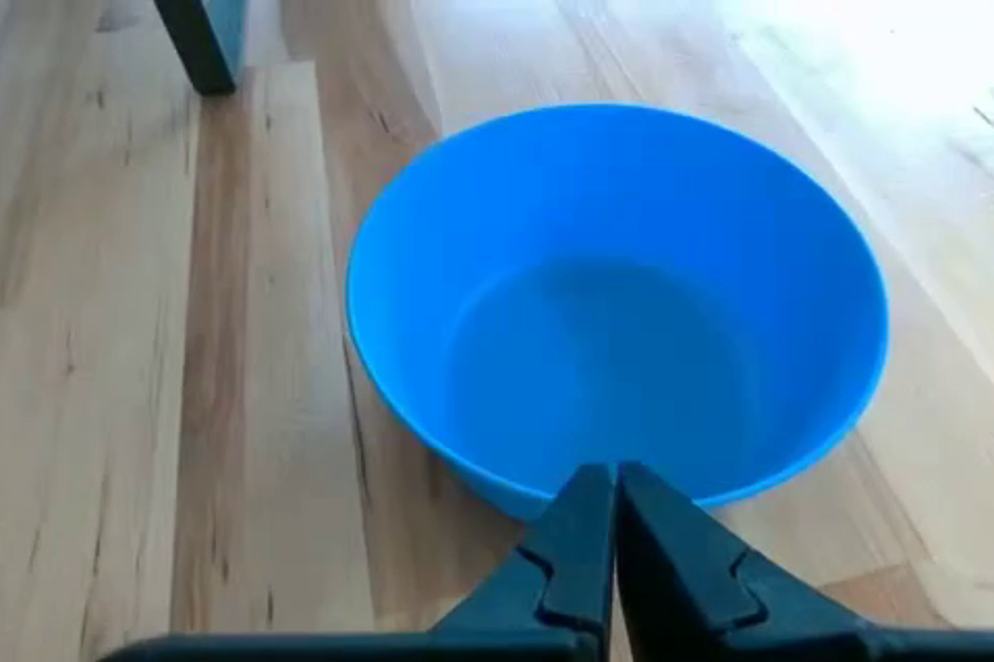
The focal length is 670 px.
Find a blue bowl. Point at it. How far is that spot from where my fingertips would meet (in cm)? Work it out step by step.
Where the fingertips would meet: pixel (620, 490), depth ~ 10.9 cm
Blue bowl: pixel (617, 301), depth ~ 19.7 cm
Forward = object depth - fingertip depth = 19.7 - 10.9 = 8.8 cm
Right of the fingertips ~ 0.8 cm
Down from the fingertips ~ -4.0 cm
Straight-line distance = sqrt(forward**2 + right**2 + down**2) = sqrt(8.8**2 + 0.8**2 + (-4.0)**2) = 9.7 cm
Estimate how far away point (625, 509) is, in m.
0.088
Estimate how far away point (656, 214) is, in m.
0.197
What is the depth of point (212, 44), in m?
0.243
